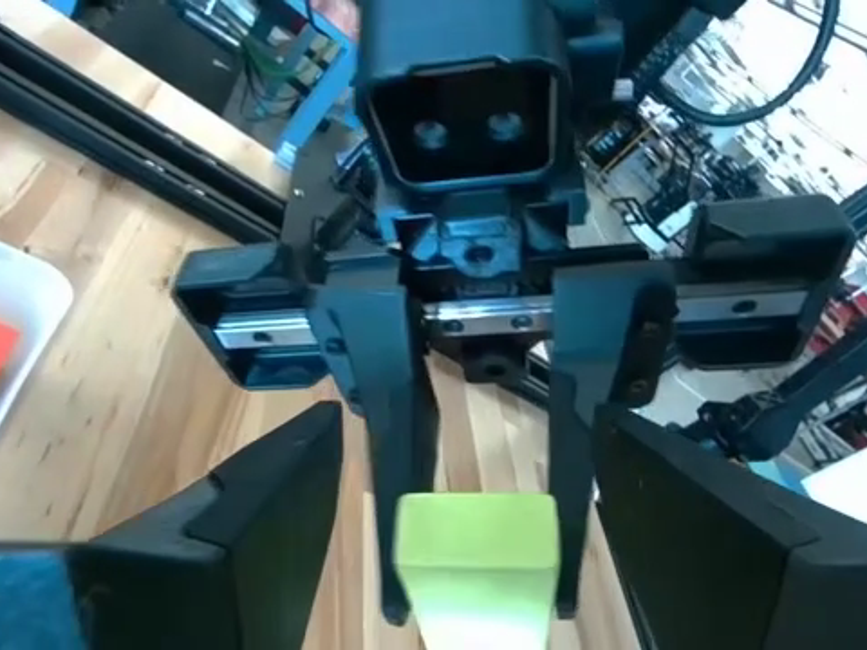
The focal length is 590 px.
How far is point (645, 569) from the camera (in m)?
0.088
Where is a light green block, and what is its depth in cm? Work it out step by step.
Position in the image: (475, 560)
Opposite edges: (398, 571), (557, 571)
Apparent size = 557 - 398 = 159 px
True size ≈ 3.3 cm
Distance = focal length · true size / apparent size = 590 · 3.3 / 159 = 12.2 cm
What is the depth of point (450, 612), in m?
0.136
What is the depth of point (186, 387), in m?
0.385
